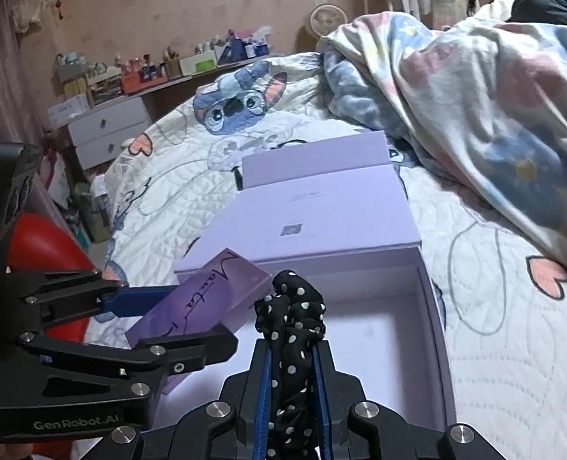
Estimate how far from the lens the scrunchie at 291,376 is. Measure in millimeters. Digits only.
101
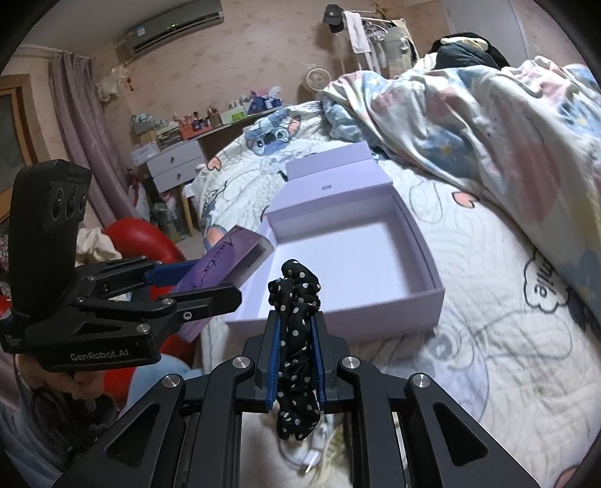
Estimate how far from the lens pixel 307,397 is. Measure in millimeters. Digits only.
95
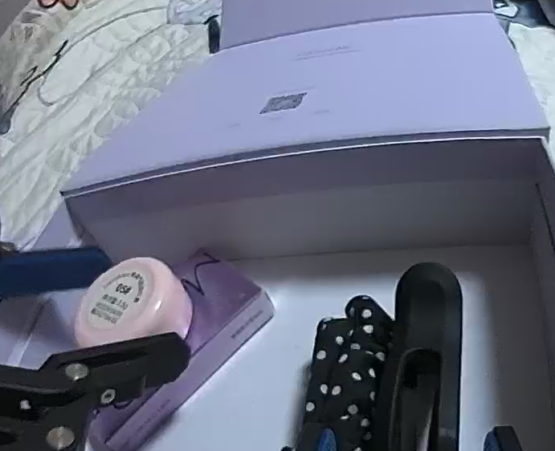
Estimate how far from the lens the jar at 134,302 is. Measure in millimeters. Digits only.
182
